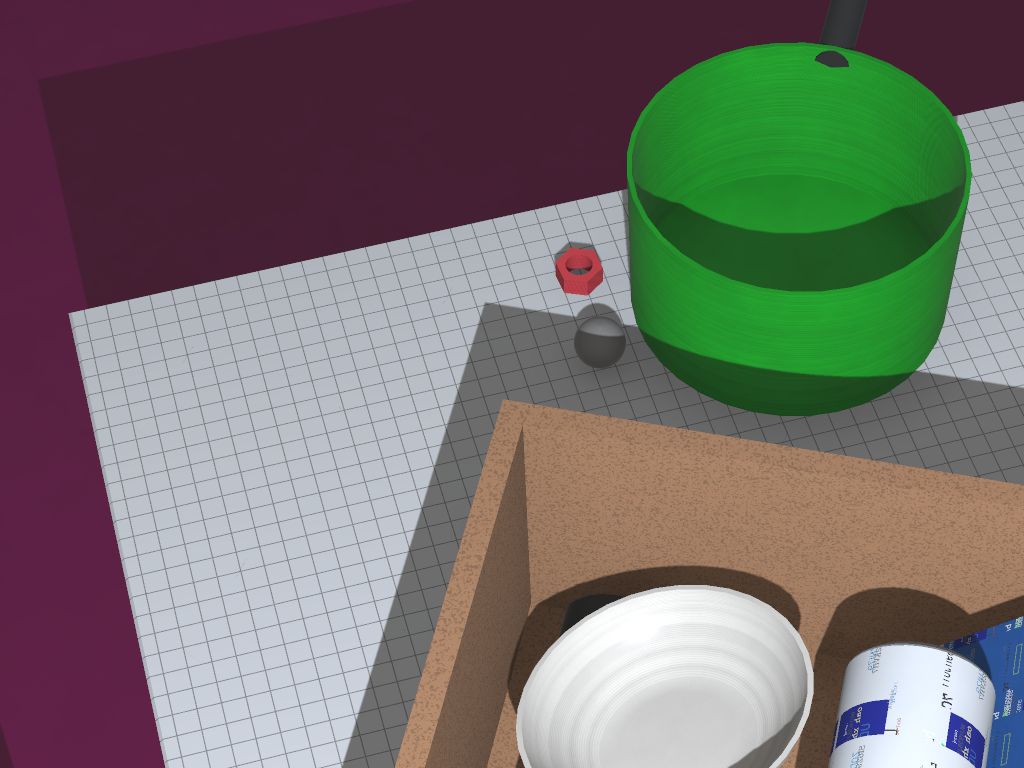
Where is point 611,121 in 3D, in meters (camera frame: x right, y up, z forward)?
(0.113, 0.299, 2.968)

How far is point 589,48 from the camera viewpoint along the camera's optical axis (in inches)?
119.71

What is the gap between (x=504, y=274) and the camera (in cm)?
162.2

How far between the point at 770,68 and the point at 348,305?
11.68 inches

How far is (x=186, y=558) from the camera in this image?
1498 mm

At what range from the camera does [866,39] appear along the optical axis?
3036 mm

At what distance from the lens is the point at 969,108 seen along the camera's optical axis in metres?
2.963

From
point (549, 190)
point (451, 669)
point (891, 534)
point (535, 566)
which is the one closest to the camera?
point (451, 669)

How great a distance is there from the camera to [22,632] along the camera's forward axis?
2.567 metres

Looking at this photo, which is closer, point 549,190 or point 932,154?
point 932,154

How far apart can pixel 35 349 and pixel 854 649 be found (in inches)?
60.52

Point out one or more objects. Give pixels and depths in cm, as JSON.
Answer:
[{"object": "pot", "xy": [795, 215], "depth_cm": 163.9}, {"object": "nut", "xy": [579, 262], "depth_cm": 161.8}]

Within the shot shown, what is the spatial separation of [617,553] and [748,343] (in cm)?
16.6

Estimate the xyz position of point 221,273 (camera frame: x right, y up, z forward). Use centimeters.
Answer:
(-31.7, 12.1, 284.5)

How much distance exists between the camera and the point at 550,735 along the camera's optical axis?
4.375 ft

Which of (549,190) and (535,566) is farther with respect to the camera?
(549,190)

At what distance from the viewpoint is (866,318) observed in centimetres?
148.1

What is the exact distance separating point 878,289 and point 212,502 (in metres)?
0.404
